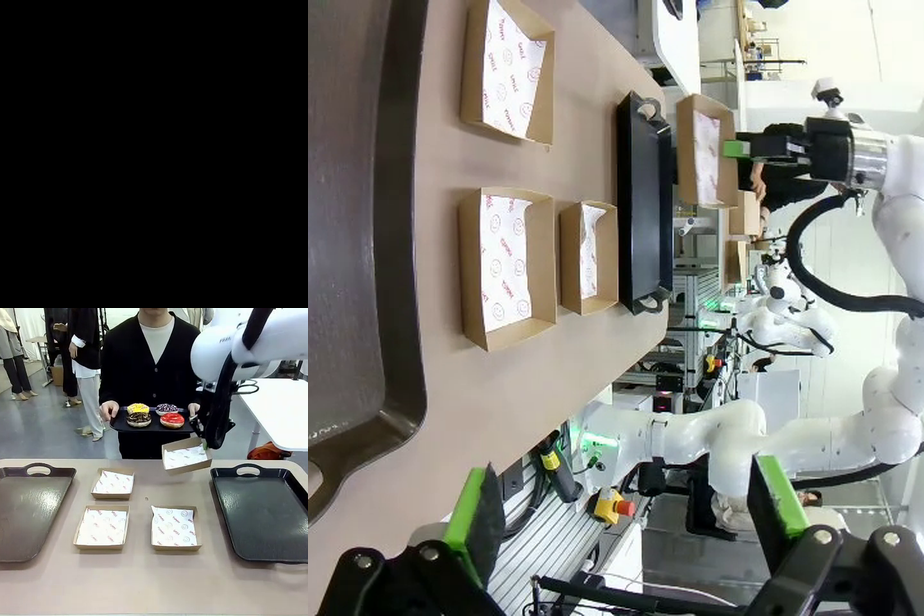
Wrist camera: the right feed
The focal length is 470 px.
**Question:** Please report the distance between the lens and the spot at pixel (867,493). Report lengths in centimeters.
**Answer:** 426.3 cm

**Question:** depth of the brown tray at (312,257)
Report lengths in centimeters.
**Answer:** 25.2 cm

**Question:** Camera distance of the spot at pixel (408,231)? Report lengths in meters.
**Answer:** 0.304 m

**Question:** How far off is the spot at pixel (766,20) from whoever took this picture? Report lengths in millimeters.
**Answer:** 3585 mm

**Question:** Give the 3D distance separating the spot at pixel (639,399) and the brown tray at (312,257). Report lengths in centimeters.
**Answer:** 236.5 cm

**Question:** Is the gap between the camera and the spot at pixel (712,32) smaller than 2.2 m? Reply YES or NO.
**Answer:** NO

